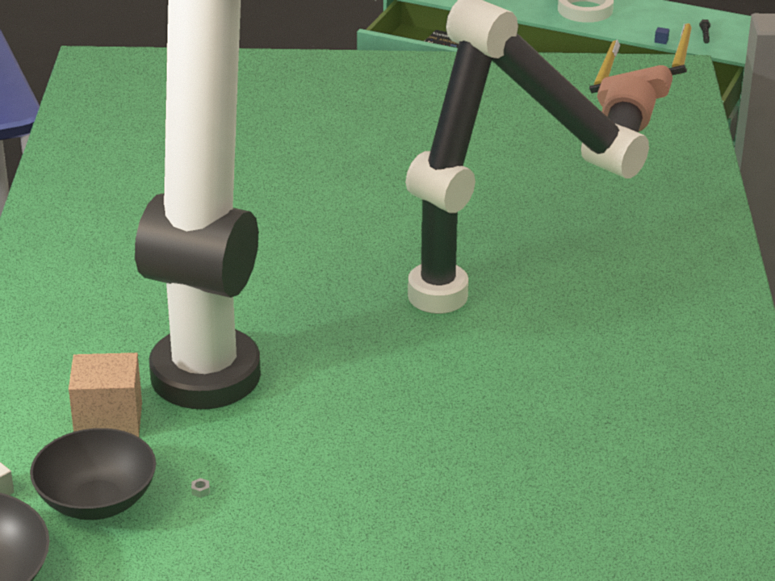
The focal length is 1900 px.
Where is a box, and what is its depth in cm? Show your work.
Pixel: (106, 391)
Edges: (105, 353), (105, 427)
Apparent size = 427 - 353 = 74 px
Real size ~ 8.5 cm
Depth = focal length * real size / apparent size = 1900 * 8.5 / 74 = 218.2 cm
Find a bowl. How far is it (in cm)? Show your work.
Pixel: (93, 472)
Edges: (34, 488), (155, 458)
Apparent size = sqrt((155 - 34)**2 + (488 - 458)**2) = 125 px
Real size ~ 13.4 cm
Depth = focal length * real size / apparent size = 1900 * 13.4 / 125 = 203.7 cm
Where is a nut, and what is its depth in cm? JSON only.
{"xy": [200, 487], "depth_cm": 211.7}
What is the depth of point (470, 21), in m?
2.239
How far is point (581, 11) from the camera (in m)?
3.570
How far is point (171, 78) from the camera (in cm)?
207.0
